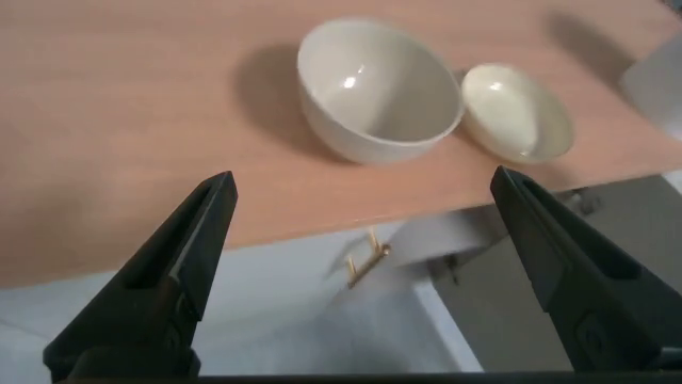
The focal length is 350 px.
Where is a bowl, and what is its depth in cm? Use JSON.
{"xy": [517, 121], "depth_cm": 39.2}
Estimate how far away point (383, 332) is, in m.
1.03
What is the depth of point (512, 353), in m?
0.83
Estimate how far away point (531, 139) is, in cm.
38.5
